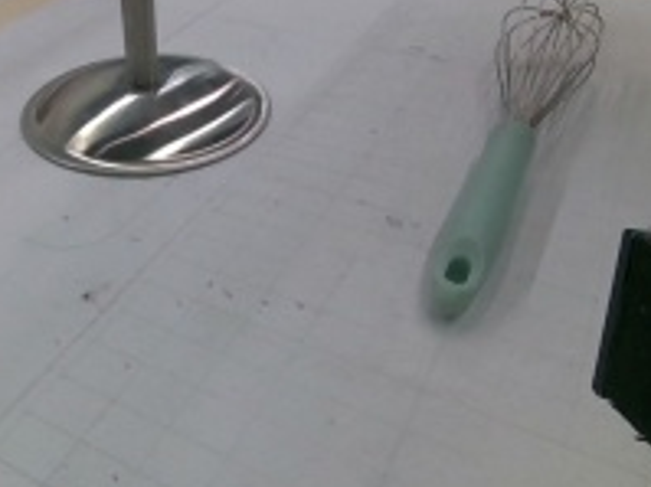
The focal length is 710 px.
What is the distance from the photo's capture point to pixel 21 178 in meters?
0.353

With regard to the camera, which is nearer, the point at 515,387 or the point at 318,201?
the point at 515,387

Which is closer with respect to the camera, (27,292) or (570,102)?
(27,292)

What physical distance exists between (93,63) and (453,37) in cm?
25.3

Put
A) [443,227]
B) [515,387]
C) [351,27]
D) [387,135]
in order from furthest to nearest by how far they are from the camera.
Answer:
[351,27], [387,135], [443,227], [515,387]

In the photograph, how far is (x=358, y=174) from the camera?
1.236 feet

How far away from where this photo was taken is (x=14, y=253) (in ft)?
1.001

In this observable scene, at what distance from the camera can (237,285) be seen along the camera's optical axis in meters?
0.302

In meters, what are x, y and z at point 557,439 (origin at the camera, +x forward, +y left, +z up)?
(0.259, -0.075, -0.065)

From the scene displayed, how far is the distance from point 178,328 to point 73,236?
79 millimetres

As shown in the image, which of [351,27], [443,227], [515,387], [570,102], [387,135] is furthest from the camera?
[351,27]

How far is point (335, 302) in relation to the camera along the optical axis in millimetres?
301

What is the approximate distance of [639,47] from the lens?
527 millimetres

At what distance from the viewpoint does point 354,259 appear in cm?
32.3

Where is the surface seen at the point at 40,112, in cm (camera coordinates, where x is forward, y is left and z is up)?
(39.9, 16.9, 7.8)

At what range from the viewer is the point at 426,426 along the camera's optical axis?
25.7cm

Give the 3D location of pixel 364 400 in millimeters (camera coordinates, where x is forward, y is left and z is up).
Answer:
(262, -13, -56)

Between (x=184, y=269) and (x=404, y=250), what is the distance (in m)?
0.099

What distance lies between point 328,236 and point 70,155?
0.484 ft

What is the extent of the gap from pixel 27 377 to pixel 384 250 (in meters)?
0.164

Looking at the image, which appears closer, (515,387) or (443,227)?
(515,387)

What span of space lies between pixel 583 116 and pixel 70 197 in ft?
0.973

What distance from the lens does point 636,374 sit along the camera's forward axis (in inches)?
3.88
